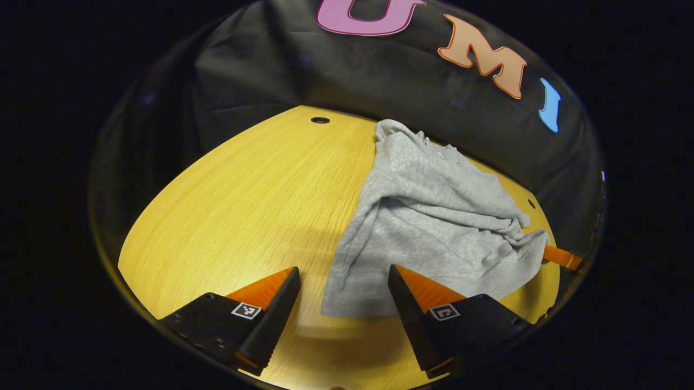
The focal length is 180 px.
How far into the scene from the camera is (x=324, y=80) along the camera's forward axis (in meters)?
0.41

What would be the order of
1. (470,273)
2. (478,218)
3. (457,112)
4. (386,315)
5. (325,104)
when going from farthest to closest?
(325,104), (457,112), (478,218), (470,273), (386,315)

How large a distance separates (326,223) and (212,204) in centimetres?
15.8

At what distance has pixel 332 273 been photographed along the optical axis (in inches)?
5.95

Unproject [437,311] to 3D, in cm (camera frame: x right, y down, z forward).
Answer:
(4.6, 6.5, 6.2)

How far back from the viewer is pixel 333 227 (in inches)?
7.83

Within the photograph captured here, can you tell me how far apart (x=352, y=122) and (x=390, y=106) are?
0.13m

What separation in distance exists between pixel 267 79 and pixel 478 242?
0.72 m

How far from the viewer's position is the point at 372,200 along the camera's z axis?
17.8 cm

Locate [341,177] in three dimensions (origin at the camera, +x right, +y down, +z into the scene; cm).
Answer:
(-0.8, -3.7, 26.7)

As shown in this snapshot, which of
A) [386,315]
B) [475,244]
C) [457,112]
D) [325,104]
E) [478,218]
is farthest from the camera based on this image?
[325,104]

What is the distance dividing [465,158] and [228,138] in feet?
2.59

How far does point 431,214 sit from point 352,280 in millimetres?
150

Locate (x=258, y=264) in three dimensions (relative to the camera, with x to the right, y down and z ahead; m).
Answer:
(-0.089, 0.075, 0.147)

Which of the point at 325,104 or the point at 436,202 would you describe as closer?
the point at 436,202

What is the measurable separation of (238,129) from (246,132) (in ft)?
0.82

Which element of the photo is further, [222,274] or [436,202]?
[436,202]

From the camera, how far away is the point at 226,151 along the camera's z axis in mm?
269

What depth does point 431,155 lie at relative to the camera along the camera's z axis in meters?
0.36

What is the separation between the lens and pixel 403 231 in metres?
0.20

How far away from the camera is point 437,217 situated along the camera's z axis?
228 mm

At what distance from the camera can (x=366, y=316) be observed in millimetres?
123

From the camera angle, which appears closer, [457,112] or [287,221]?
[287,221]
